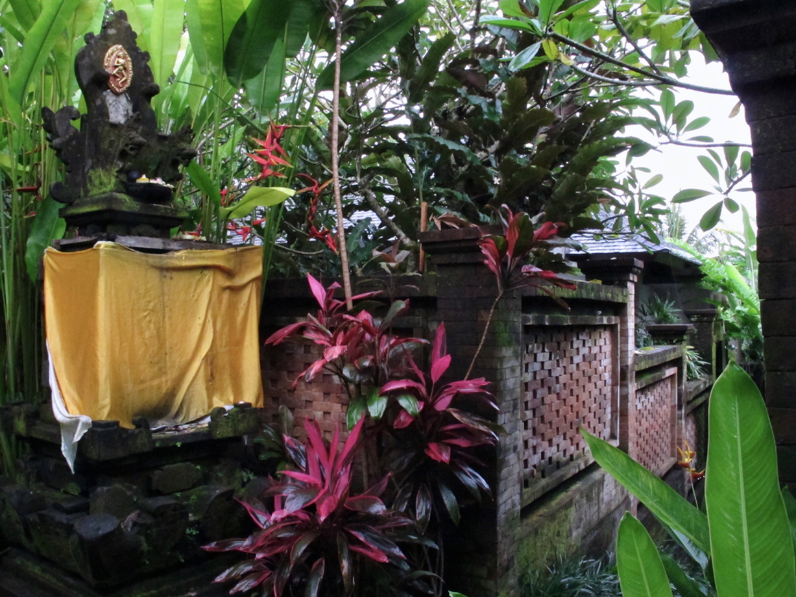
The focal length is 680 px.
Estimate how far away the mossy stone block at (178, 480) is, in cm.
343.4
